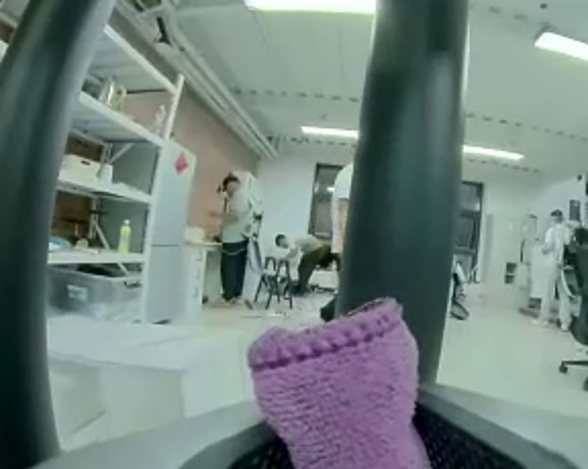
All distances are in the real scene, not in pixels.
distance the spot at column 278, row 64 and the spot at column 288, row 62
Estimated: 0.15 meters.
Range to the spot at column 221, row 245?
It's 3.83 meters away.
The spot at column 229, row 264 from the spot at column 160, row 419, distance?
Best guess: 3.04 meters.
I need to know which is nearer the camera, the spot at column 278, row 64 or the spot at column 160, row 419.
Should be the spot at column 160, row 419.
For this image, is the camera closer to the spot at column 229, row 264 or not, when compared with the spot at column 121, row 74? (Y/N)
N
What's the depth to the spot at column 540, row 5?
It's about 1.62 meters away.
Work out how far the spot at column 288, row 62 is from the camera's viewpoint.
3.55 meters.
